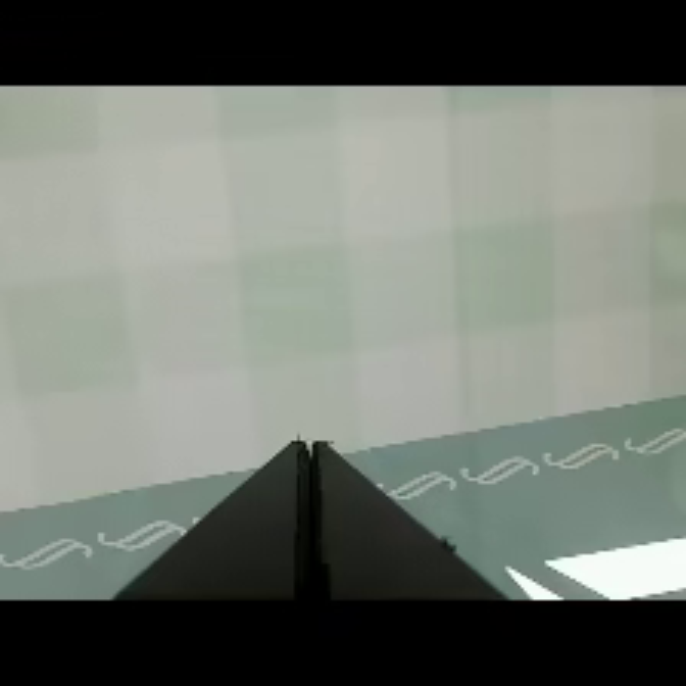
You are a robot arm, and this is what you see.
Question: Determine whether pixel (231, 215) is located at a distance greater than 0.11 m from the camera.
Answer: yes

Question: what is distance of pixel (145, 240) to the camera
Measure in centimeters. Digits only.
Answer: 24.9

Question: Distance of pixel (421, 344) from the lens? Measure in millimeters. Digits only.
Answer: 277

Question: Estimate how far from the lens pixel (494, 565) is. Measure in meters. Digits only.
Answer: 0.305

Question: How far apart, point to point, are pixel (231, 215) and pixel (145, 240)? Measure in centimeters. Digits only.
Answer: 3.0

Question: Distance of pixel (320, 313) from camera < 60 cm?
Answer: yes

